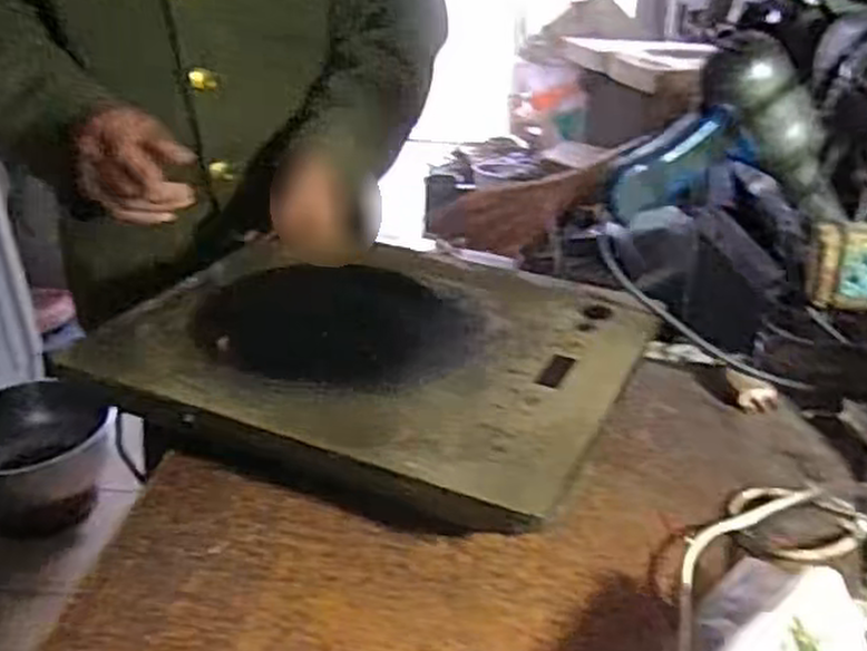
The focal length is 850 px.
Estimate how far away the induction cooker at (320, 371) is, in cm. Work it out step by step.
Endpoints: (55, 355), (550, 518)
Physical size ≈ 36.2 cm
Apparent size = √((550 - 55)² + (518 - 355)²) = 521 px
Depth = focal length · physical size / apparent size = 850 · 36.2 / 521 = 59.1 cm
